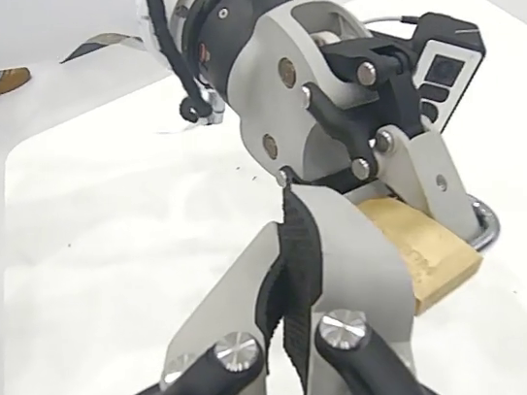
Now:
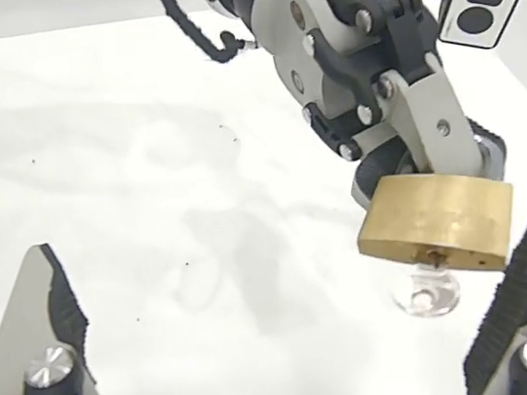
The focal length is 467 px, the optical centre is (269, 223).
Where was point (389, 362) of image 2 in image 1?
[468, 379]
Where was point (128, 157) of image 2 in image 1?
[160, 218]
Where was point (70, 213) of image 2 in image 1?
[113, 286]
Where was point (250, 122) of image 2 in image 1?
hidden
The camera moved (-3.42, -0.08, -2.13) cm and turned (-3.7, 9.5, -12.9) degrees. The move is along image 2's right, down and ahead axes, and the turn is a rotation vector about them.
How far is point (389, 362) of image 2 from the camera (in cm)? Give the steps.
In image 1: (468, 379)
Lens distortion: small
Corrected for the turn = (468, 379) rotated by (3.7, -9.5, 12.9) degrees = (346, 369)
Parallax in x = 346 − 389 = -43 px
Pixels from centre = 346 − 269 = 77 px
Depth = (focal length × move right − pixels from centre × move ahead) ÷ parallax = (467 × (-3.42) − 77 × (-2.13)) ÷ (-43) = (-1597.14 − (-164.01)) ÷ (-43) = -1433.13 ÷ (-43) = 33.3 cm
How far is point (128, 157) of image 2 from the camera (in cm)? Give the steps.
In image 1: (160, 218)
Lens distortion: small
Corrected for the turn = (160, 218) rotated by (3.7, -9.5, 12.9) degrees = (82, 152)
Parallax in x = 82 − 128 = -46 px
Pixels from centre = 82 − 269 = -187 px
Depth = (focal length × move right − pixels from centre × move ahead) ÷ parallax = (467 × (-3.42) − (-187) × (-2.13)) ÷ (-46) = (-1597.14 − 398.31) ÷ (-46) = -1995.45 ÷ (-46) = 43.4 cm
